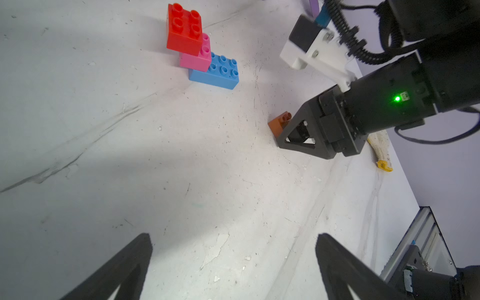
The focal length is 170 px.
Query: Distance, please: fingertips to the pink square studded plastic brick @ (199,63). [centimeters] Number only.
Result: 17.2
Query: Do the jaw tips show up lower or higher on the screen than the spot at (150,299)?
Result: higher
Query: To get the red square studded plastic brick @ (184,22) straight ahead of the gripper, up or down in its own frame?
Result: up
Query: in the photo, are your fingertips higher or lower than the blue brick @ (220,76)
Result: lower
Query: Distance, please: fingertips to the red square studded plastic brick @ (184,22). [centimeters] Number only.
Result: 18.2
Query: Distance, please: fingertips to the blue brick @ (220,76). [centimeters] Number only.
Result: 18.2
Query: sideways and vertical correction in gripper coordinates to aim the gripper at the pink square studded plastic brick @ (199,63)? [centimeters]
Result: left: 4.1, up: 8.2
